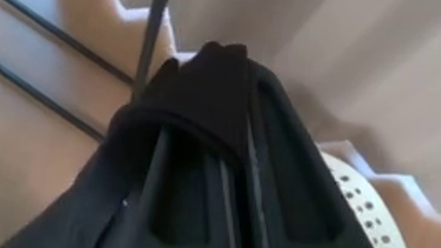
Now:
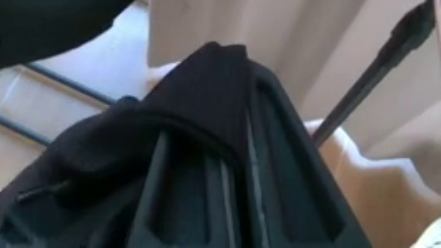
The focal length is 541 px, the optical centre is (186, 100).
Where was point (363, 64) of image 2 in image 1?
out of view
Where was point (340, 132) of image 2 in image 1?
hidden
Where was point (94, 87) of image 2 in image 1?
out of view
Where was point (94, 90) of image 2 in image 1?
out of view
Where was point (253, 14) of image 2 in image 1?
out of view
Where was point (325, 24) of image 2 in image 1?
out of view
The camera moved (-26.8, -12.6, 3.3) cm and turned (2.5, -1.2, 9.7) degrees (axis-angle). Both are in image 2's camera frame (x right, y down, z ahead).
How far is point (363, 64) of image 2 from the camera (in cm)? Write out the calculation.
In image 1: out of view, so can't triangulate
Depth by eye ≈ 109.8 cm
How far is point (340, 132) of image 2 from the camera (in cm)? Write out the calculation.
In image 1: hidden, so can't triangulate
Depth by eye ≈ 143.1 cm
